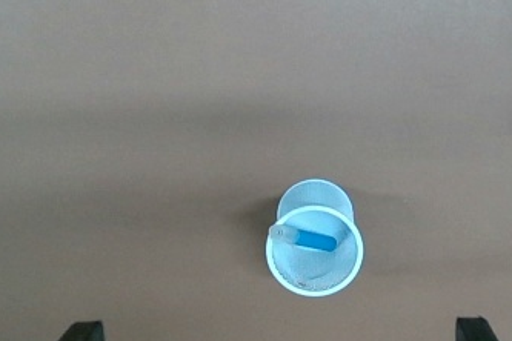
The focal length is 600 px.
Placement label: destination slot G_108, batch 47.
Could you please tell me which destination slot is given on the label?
The destination slot is G_108.

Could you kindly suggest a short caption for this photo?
A pale blue mesh cup holding a blue pen-like item on a plain surface.

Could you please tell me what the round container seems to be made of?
Mesh, probably metal wire

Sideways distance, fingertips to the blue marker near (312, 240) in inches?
0.3 right

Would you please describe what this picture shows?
A light blue mesh cup with a blue pen-like object across its opening sits on a plain brownish surface, with two dark gripper tips at the bottom edge.

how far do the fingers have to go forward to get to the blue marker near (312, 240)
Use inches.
16.4

